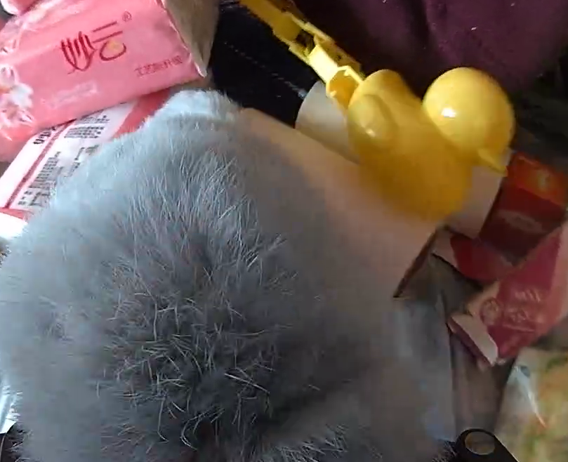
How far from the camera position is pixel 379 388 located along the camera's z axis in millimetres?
66

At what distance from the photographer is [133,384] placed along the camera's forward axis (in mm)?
58

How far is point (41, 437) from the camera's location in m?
0.060

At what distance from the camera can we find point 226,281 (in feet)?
0.210

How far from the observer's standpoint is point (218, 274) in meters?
0.064

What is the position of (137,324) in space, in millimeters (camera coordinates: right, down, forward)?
(-21, 14, 60)

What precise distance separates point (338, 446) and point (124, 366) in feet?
0.114

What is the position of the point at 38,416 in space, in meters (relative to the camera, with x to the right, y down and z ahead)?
(-0.041, 0.033, 0.061)

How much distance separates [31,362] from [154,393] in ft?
0.082

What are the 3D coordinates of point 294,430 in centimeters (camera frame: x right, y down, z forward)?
(0.3, 3.0, 6.0)

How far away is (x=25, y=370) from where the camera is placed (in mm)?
63

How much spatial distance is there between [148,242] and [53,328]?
0.022m

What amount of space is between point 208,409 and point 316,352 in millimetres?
18

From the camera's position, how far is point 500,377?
132mm

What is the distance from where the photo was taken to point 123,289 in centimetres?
6.2

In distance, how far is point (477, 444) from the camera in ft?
0.269
